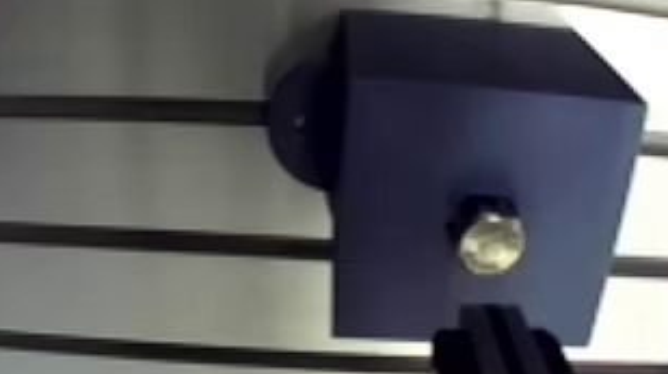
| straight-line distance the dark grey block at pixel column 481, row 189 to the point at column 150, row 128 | 12.1 centimeters |
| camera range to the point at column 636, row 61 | 26.1 centimeters |
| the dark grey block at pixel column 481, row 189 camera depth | 20.4 centimeters |
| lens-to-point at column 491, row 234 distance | 20.2 centimeters |
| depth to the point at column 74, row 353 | 31.5 centimeters |
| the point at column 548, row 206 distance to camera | 20.6 centimeters |
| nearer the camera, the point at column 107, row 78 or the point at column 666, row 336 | the point at column 107, row 78 |
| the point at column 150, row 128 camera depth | 27.3 centimeters |
